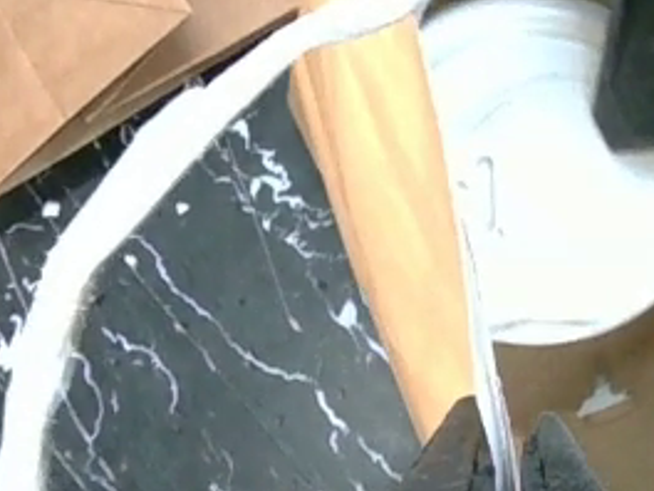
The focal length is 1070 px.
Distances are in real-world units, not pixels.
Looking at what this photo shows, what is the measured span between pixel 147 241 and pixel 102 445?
0.076 m

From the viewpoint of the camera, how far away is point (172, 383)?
40.5 centimetres

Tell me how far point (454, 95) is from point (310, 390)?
0.599 ft

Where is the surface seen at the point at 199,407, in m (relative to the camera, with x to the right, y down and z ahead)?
(-0.044, 0.059, 0.401)

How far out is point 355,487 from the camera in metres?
0.387

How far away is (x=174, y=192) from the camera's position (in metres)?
0.417

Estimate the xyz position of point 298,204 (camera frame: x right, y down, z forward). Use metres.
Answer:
(-0.009, -0.015, 0.409)

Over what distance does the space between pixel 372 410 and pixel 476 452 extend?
0.898ft

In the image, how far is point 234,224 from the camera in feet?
1.351

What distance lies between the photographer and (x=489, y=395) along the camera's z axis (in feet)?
0.431

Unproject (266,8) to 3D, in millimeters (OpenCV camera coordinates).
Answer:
(-19, -82, 385)

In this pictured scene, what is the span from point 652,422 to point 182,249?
18.4 centimetres

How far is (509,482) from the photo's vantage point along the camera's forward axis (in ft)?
0.406

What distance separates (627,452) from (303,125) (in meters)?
0.167

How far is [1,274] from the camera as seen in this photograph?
0.422 m

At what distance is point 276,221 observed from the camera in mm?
409

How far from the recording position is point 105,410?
40.7 cm
